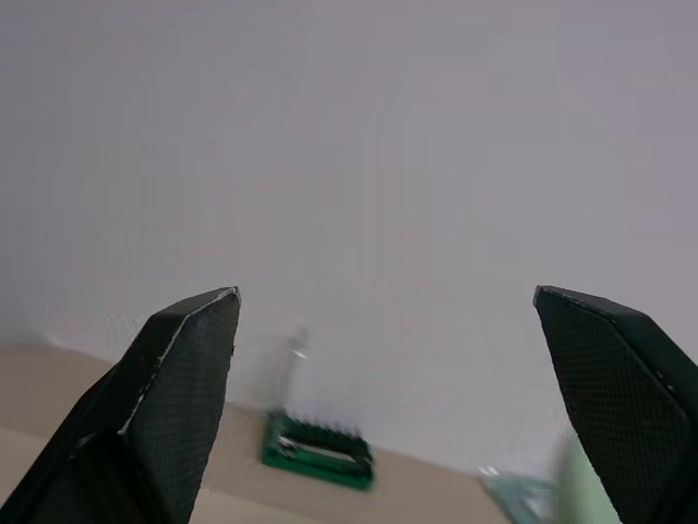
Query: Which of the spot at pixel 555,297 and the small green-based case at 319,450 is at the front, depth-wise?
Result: The spot at pixel 555,297.
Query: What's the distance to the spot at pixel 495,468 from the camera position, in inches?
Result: 30.8 inches.
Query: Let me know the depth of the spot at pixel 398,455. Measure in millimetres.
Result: 752 millimetres.
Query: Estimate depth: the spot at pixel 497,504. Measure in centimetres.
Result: 68.0 centimetres.
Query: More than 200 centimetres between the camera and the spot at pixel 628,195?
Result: No.
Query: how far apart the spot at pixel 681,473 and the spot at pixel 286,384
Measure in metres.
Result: 0.698 metres.
